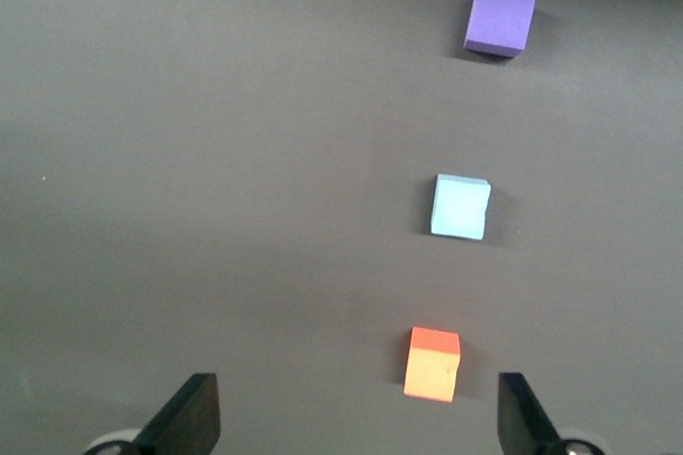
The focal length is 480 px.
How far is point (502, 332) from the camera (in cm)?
62.0
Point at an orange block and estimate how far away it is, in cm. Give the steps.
Position in the image: (433, 360)
Edge pixels: (427, 399), (438, 330)
Span in pixels = sqrt((438 - 427)**2 + (399 - 330)**2) = 70 px
True span ~ 8.5 cm
Depth = focal length * true span / span in pixels = 480 * 8.5 / 70 = 58.3 cm
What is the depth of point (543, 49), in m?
0.551
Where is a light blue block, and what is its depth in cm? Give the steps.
Position in the image: (460, 197)
Edge pixels: (456, 236), (464, 178)
Span in pixels = sqrt((464 - 456)**2 + (236 - 178)**2) = 59 px
True span ~ 6.5 cm
Depth = focal length * true span / span in pixels = 480 * 6.5 / 59 = 52.9 cm
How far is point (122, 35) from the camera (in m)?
0.600
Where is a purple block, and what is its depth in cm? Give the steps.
Position in the image: (502, 12)
Edge pixels: (471, 13), (529, 25)
Span in pixels = sqrt((529 - 471)**2 + (25 - 13)**2) = 59 px
True span ~ 6.2 cm
Depth = focal length * true span / span in pixels = 480 * 6.2 / 59 = 50.4 cm
